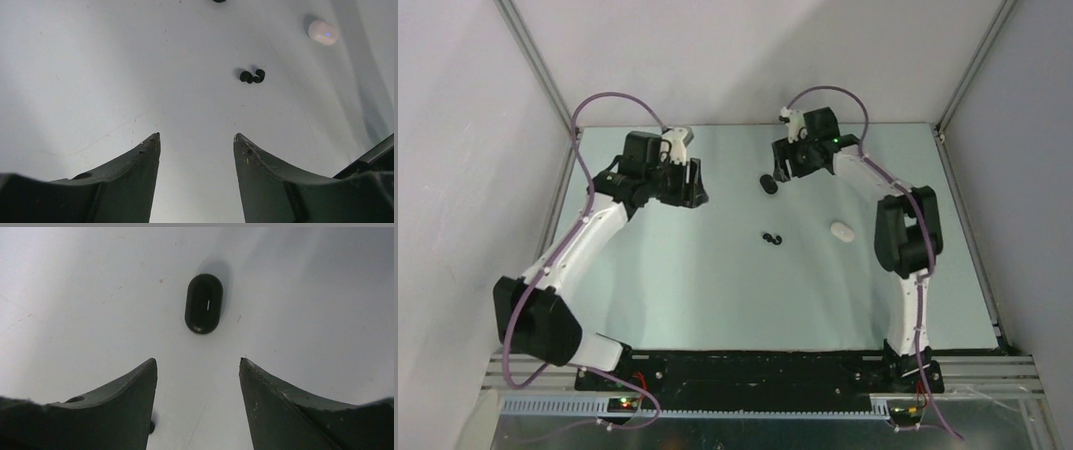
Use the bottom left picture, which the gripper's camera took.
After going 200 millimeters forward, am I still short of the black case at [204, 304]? No.
